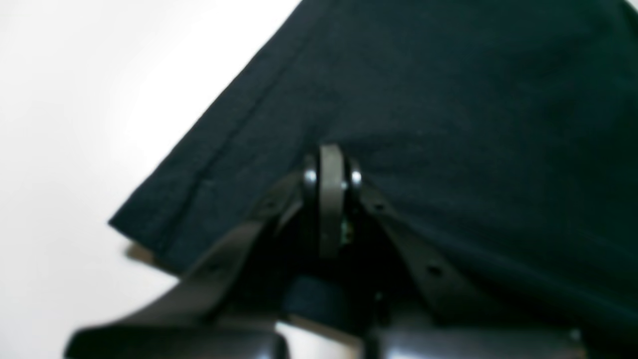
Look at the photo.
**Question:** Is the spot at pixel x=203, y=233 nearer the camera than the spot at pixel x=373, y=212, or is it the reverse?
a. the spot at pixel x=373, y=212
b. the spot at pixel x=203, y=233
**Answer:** a

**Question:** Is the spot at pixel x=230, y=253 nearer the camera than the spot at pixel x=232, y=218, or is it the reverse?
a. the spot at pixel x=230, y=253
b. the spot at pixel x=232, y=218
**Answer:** a

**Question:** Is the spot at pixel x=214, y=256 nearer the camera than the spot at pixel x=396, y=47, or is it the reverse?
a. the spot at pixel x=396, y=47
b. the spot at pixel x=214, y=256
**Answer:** b

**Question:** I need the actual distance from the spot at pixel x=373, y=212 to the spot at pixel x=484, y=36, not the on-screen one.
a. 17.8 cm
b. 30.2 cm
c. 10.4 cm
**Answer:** a

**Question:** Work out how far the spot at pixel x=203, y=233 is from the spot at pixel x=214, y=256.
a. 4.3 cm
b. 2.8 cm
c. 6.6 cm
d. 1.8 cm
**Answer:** c

